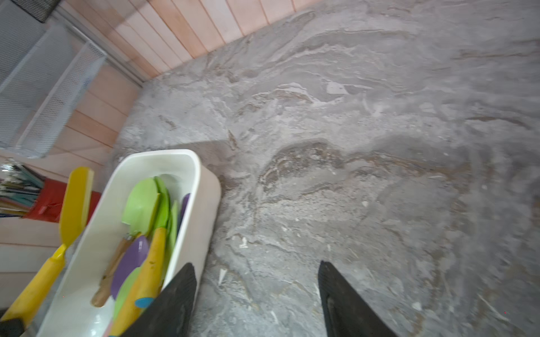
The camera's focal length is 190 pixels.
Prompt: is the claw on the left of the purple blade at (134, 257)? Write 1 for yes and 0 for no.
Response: 0

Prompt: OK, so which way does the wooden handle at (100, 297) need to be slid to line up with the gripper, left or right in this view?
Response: Right

